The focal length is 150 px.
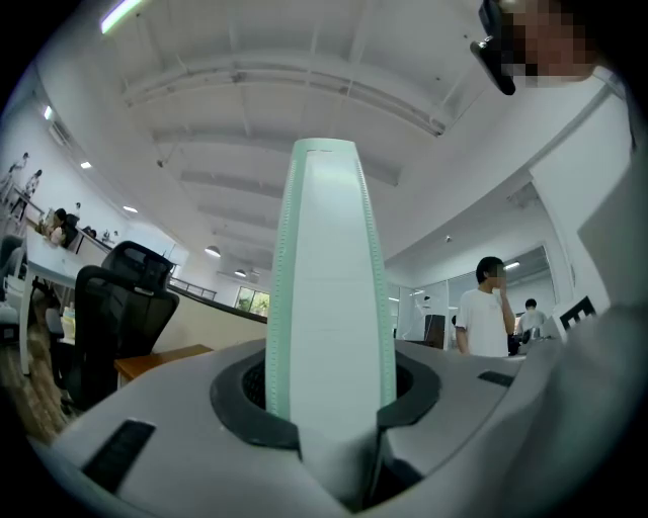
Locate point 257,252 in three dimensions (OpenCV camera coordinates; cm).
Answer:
(-272.6, -28.4, 592.8)

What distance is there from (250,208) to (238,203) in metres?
0.374

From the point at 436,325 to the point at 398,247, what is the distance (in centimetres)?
118.6

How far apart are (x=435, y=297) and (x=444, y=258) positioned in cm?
97.3

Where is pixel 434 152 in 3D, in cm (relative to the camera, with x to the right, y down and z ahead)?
(146.1, -142.6, 151.7)

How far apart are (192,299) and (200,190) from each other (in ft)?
14.020

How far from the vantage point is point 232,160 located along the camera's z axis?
8.614 ft

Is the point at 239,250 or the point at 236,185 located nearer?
the point at 236,185

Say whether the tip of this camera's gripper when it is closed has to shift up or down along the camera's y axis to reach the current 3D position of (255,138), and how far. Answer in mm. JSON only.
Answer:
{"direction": "up", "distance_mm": 2184}

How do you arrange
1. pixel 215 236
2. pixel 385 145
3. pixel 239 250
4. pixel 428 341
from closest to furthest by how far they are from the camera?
pixel 428 341
pixel 385 145
pixel 215 236
pixel 239 250

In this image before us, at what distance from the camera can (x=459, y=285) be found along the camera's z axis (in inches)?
102.22

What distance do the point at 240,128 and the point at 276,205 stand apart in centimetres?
201.3

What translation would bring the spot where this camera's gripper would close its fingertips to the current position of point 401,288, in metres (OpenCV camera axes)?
(2.135, 0.772, 3.857)

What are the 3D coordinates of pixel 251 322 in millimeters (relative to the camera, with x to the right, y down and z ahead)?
(-449, 388, 850)

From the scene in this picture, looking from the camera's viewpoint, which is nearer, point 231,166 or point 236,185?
point 231,166

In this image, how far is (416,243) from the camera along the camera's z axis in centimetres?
174.5

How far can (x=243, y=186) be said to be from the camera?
327.4 centimetres

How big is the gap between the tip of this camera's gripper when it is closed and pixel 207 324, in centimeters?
106.4

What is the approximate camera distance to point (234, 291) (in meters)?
5.618

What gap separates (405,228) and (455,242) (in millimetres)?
1971

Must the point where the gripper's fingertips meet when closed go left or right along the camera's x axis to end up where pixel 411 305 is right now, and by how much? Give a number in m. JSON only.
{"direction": "right", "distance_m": 2.424}

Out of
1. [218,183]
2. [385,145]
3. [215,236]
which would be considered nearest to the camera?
[385,145]

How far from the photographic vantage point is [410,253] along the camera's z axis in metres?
2.013

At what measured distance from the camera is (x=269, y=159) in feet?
8.449

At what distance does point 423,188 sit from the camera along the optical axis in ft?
5.655

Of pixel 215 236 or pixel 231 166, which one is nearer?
pixel 231 166

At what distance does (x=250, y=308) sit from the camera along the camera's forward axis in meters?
5.570
